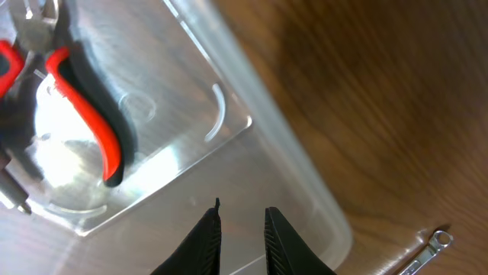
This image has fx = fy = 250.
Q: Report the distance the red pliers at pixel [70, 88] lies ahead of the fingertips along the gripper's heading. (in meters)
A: 0.06 m
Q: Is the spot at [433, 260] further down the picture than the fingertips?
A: Yes
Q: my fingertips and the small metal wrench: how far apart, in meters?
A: 0.29 m
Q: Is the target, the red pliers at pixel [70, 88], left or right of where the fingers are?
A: Left
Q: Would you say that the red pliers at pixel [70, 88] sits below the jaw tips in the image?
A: No
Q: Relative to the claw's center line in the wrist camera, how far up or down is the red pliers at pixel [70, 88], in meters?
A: 0.04 m up
